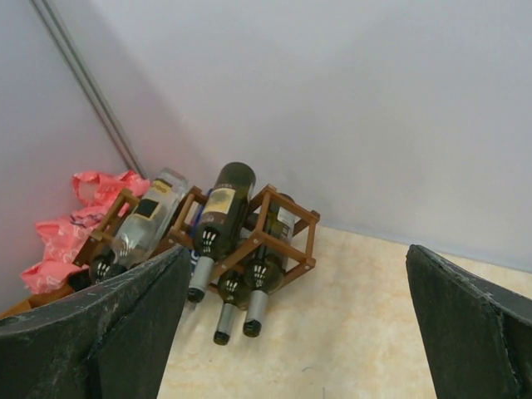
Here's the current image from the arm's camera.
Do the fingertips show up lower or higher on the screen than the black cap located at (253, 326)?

Higher.

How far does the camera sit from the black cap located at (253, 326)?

556 mm.

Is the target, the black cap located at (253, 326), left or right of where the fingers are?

Left.

